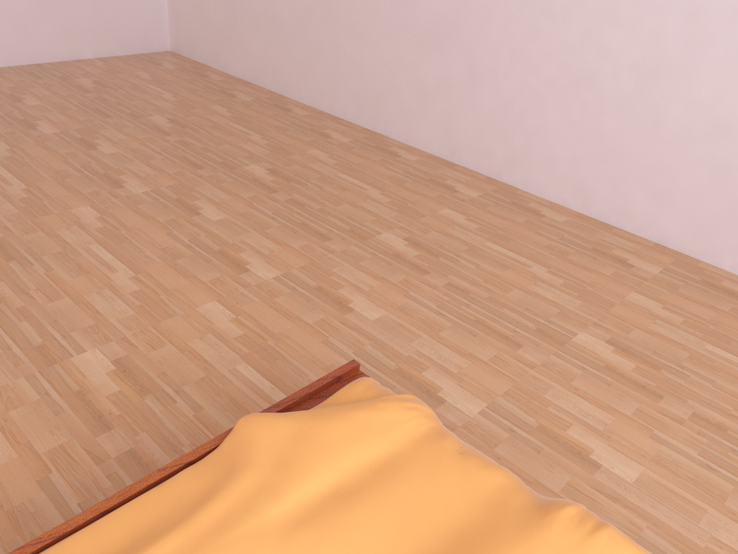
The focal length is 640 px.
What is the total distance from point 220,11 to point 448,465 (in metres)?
3.75

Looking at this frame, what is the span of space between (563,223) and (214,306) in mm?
1487

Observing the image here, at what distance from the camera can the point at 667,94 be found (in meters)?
2.34

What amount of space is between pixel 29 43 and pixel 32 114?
3.34 feet

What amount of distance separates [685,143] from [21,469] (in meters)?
2.32

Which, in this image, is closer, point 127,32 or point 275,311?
point 275,311

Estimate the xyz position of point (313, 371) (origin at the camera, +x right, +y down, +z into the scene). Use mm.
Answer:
(-144, 246, 1673)

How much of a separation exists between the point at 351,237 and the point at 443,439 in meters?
1.36

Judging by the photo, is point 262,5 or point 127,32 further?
point 127,32

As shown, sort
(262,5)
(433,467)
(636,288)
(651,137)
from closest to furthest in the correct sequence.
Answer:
1. (433,467)
2. (636,288)
3. (651,137)
4. (262,5)

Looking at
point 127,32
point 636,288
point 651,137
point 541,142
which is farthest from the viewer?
point 127,32

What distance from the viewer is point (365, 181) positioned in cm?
281

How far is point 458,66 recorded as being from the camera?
2928mm

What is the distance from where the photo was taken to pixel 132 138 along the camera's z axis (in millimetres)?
3006

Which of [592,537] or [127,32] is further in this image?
[127,32]

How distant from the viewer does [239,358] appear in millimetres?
1688

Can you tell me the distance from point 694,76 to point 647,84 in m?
0.16

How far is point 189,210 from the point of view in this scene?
2412 mm

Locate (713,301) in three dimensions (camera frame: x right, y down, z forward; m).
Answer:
(1.18, 0.08, 2.18)

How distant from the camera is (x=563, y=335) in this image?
6.30ft

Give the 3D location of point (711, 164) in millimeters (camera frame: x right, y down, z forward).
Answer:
(1238, -408, 2309)

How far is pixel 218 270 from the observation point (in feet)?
6.77

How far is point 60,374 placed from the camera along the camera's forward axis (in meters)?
1.58
